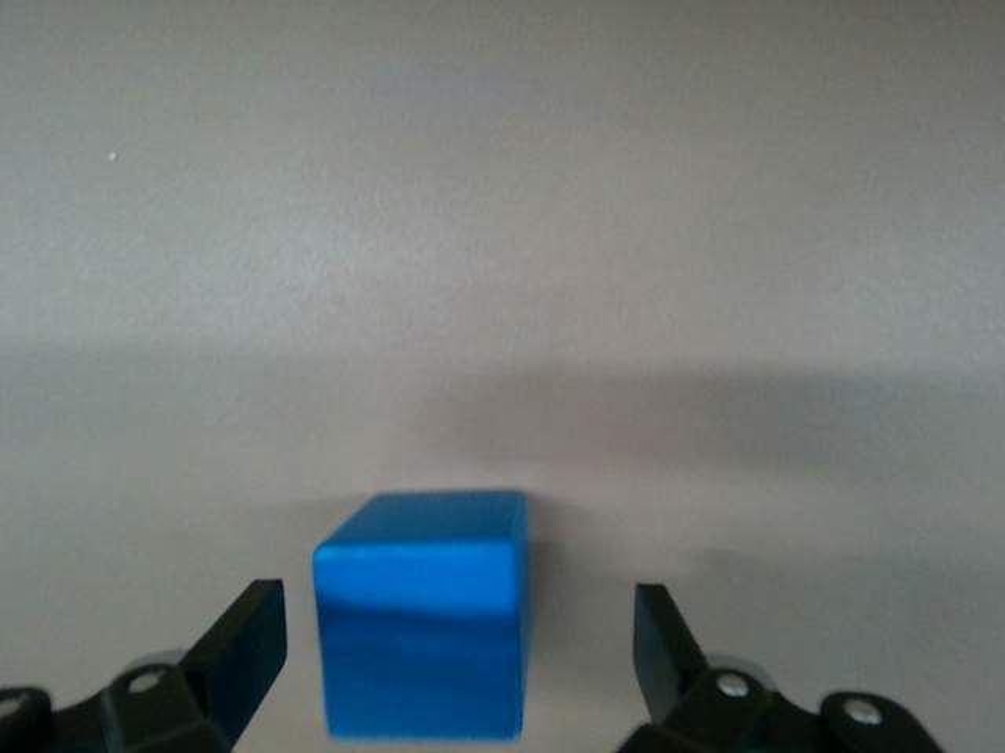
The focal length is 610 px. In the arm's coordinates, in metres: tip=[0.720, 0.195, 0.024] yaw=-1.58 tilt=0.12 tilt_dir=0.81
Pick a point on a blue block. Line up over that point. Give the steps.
Blue block: at (421, 614)
Spot straight below the gripper: (466, 599)
Gap right in the picture ≈ -0.007 m
Gap up in the picture ≈ 0.006 m (measured in the arm's xy plane; from this camera angle, the point appears below the landing spot)
Picture right, in the arm's axes = (cos(yaw), sin(yaw)) = (cos(-1.58), sin(-1.58)) = (-0.009, -1.000)
Picture up, in the arm's axes = (-sin(yaw), cos(yaw)) = (1.000, -0.009)
Move = gap right × picture right + gap up × picture up = -0.007 × (-0.009, -1.000) + 0.006 × (1.000, -0.009) = (0.006, 0.007) m
Target = tip + move = (0.720, 0.195) + (0.006, 0.007) = (0.726, 0.202) m
Length of the move = √(0.006² + 0.007²) = 0.009 m
Lined up before the move (within 0.02 m)? 0.009 < 0.02, so yes
